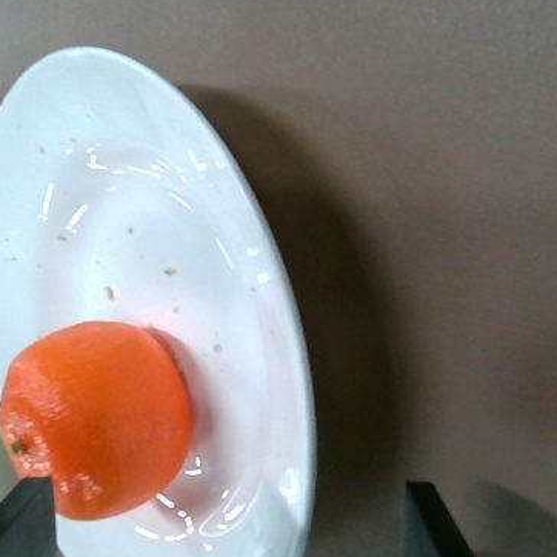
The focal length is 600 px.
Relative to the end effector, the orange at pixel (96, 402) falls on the left.
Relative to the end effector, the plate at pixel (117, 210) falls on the left.
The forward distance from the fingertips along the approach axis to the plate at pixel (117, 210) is 97 mm.
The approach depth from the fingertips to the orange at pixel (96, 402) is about 48 mm.
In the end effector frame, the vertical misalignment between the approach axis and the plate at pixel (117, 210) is 78 mm up.
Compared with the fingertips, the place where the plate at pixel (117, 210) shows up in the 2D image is higher.
